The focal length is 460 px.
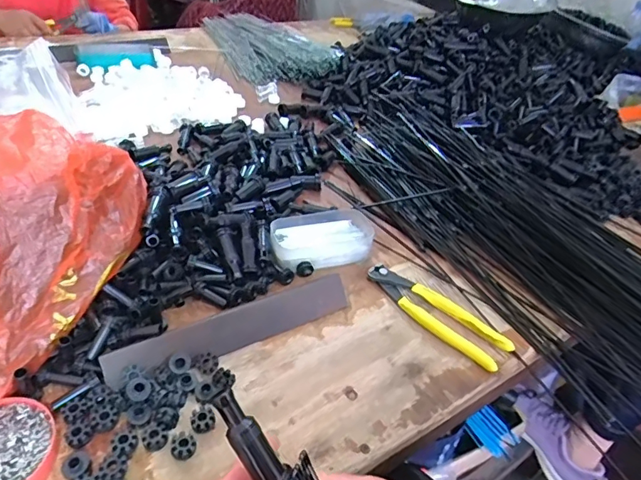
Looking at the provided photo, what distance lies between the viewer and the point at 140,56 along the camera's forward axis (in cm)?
101.0

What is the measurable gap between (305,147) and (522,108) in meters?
0.428

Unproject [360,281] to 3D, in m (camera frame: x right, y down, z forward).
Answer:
(0.046, 0.048, 0.537)

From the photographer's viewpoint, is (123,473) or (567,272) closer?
(123,473)

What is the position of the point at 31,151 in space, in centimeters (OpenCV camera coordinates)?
(-25.0, -7.7, 39.9)

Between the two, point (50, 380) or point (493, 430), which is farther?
point (493, 430)

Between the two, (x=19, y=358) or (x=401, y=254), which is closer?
(x=19, y=358)

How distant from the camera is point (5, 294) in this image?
1.199ft

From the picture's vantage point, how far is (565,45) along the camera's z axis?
3.901 ft

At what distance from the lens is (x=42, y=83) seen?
0.570m

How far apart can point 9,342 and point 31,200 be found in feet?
0.378

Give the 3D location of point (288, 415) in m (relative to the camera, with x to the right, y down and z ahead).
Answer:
(-0.027, 0.149, 0.392)

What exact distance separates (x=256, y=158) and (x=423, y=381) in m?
0.416

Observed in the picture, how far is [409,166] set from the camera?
71.7 centimetres

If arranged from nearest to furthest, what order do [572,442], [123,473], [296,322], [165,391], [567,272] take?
[123,473] < [165,391] < [296,322] < [567,272] < [572,442]

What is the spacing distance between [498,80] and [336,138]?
1.288ft

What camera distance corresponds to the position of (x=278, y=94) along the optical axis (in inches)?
38.17

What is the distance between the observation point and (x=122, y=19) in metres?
1.442

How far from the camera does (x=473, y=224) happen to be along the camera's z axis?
0.618 meters

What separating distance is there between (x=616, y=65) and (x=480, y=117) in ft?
1.723

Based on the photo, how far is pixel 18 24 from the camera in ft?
3.869

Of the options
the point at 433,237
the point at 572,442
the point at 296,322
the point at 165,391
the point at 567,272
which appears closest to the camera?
the point at 165,391

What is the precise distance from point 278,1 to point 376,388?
2274 millimetres
